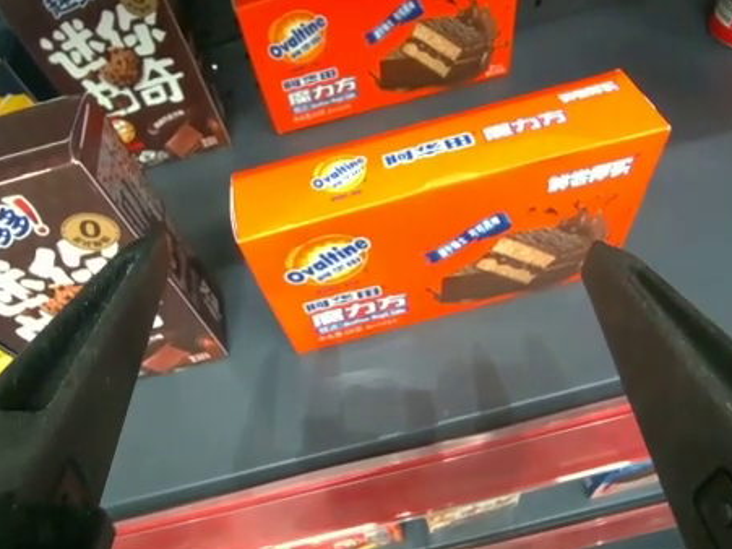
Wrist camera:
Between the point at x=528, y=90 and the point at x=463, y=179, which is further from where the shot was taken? the point at x=528, y=90
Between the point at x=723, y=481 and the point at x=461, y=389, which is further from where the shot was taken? the point at x=461, y=389
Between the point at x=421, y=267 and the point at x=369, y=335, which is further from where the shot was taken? the point at x=369, y=335
